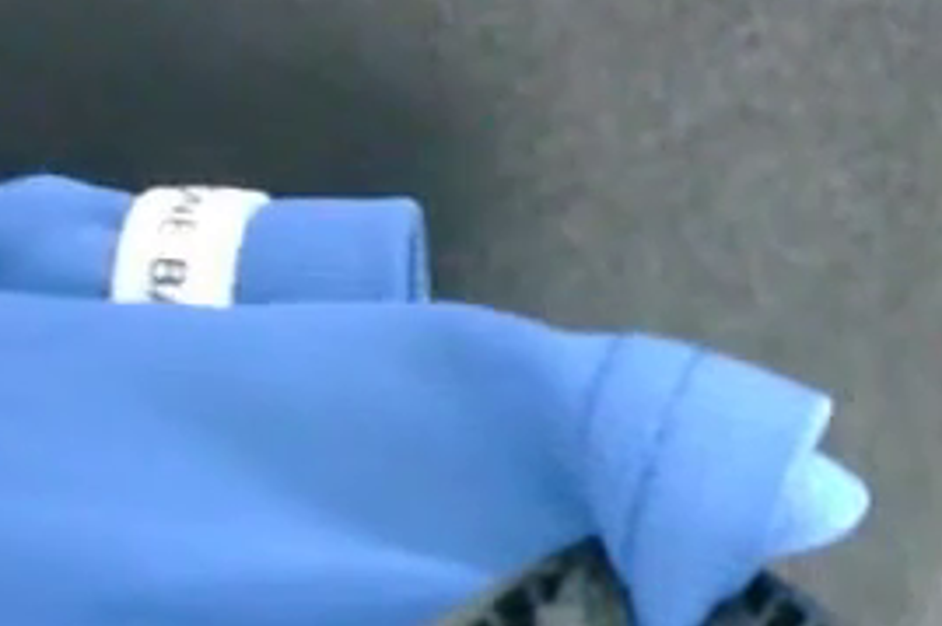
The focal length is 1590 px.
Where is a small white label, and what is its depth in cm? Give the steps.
Position in the image: (183, 229)
Edges: (119, 242), (238, 247)
Span in the image = sqrt((238 - 119)**2 + (247 - 242)**2) = 119 px
Real span ~ 1.2 cm
Distance = focal length * real span / span in the image = 1590 * 1.2 / 119 = 16.0 cm
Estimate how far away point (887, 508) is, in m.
0.183
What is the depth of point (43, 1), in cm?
17.6
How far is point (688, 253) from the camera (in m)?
0.182
